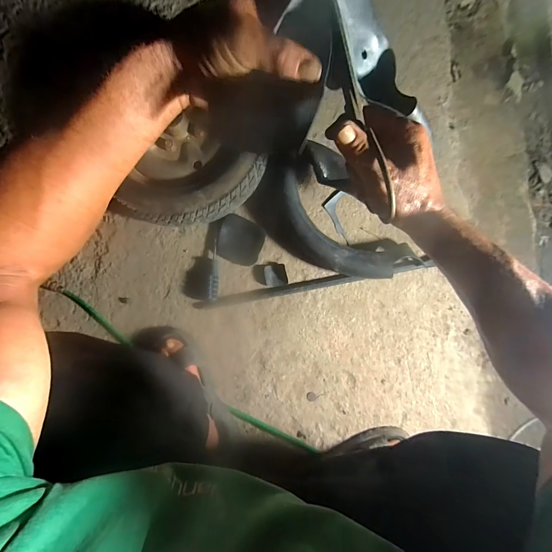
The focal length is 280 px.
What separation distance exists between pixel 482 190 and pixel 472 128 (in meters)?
0.170

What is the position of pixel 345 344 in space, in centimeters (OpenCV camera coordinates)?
(15.5, 15.3, 63.5)

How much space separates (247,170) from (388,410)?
59.8 cm

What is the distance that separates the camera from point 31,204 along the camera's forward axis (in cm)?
21.8

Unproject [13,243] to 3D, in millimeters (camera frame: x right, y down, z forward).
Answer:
(-201, -25, 218)

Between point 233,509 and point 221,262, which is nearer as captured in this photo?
point 233,509

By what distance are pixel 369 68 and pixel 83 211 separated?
30.7 cm

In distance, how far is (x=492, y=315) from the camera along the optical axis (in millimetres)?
271

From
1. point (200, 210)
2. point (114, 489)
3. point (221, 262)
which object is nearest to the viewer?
point (114, 489)

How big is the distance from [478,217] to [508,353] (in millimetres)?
490

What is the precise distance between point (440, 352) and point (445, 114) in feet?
1.831

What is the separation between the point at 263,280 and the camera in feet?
2.141

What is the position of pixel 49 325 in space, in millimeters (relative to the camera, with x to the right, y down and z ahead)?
(-544, 119, 683)

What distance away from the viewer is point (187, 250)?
0.684 metres

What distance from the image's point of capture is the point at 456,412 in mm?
612

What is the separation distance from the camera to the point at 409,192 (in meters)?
0.256

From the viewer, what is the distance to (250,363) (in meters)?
0.637

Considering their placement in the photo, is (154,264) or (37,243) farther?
(154,264)

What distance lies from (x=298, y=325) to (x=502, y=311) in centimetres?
42.2

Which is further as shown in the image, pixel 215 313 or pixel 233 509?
pixel 215 313

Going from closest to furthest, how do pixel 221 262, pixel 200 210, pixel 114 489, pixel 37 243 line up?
1. pixel 114 489
2. pixel 37 243
3. pixel 200 210
4. pixel 221 262

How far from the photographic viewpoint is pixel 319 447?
62.4cm

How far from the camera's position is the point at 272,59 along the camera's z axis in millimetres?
209
